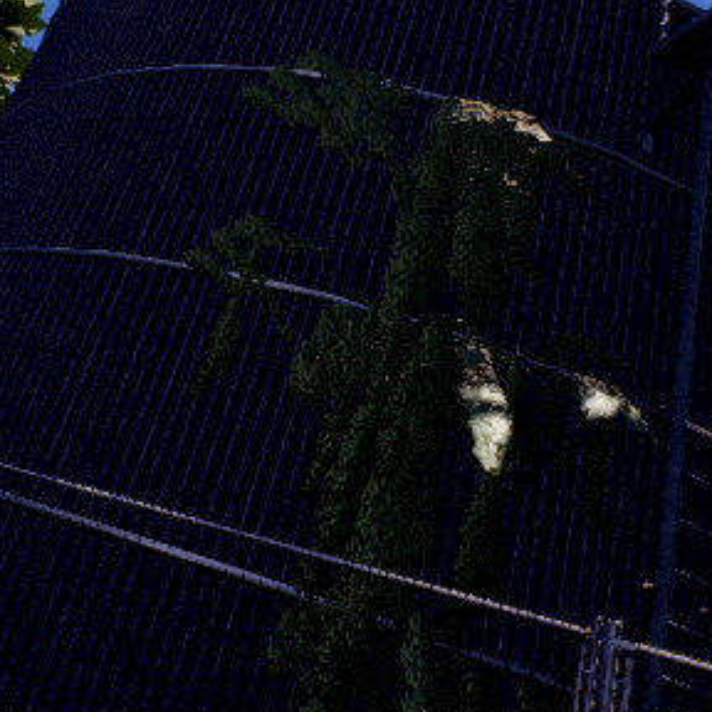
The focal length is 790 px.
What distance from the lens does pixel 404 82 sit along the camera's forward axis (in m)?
10.1

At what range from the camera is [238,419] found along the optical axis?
28.3 feet

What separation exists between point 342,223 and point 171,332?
2.40m

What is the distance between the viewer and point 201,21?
1100 cm

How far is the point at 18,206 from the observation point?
10.9 m

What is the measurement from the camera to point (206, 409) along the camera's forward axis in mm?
8683

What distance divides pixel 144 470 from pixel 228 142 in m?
4.33

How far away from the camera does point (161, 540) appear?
8.23 m

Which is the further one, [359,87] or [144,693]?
[359,87]

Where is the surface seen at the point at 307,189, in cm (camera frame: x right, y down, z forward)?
(-61, -209, 960)

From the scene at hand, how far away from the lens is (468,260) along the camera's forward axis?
9.30 metres

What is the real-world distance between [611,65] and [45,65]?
30.4 feet

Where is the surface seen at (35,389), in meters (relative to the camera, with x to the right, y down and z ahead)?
(-3.82, 0.38, 9.14)

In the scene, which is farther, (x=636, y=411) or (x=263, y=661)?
(x=636, y=411)

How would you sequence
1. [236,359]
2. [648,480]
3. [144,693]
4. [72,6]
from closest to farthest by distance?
[144,693]
[236,359]
[648,480]
[72,6]

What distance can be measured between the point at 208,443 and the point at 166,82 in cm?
538

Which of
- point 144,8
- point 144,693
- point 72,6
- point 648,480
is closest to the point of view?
point 144,693

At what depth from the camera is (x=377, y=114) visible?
986cm

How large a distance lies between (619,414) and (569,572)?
6.17 ft

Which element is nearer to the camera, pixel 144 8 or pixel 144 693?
pixel 144 693

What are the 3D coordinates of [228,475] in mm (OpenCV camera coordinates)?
(-1371, 1221, 8438)

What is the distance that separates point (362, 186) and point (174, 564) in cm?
480

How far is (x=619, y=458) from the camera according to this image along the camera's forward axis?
30.8 feet
